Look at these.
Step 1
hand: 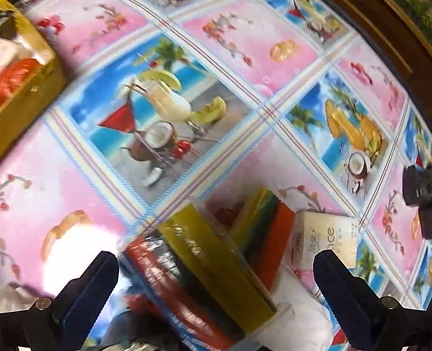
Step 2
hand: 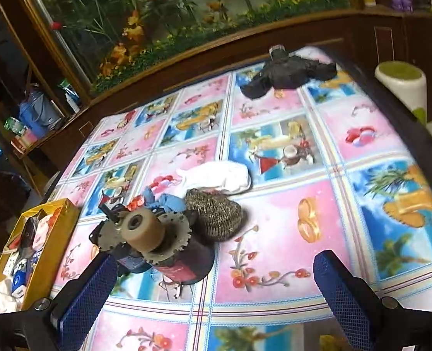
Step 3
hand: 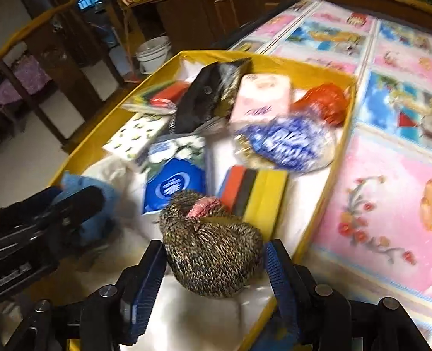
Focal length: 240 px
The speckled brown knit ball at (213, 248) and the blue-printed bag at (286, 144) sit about 0.10 m from each other.
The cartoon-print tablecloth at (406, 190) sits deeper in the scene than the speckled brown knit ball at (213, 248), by 0.04 m.
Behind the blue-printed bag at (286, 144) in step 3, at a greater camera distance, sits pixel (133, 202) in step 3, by 0.03 m.
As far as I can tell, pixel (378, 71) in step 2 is 0.84 m from the camera.
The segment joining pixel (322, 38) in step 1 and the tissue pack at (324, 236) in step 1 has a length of 0.27 m.
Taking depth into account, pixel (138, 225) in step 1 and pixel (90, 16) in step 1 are 0.23 m apart.
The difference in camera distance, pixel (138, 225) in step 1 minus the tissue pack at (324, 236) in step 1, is -0.03 m.
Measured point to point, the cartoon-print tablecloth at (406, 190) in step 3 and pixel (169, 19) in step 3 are 1.69 m apart.
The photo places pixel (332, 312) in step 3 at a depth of 0.06 m.
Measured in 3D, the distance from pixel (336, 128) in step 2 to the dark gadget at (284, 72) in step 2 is 0.19 m.
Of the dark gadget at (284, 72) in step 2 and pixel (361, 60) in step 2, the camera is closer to the dark gadget at (284, 72) in step 2.
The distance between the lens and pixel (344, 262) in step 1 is 0.20 m.
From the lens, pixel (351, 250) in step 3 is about 0.14 m away.
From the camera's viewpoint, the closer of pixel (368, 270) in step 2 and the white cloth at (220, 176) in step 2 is pixel (368, 270) in step 2.
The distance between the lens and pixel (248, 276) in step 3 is 0.11 m.
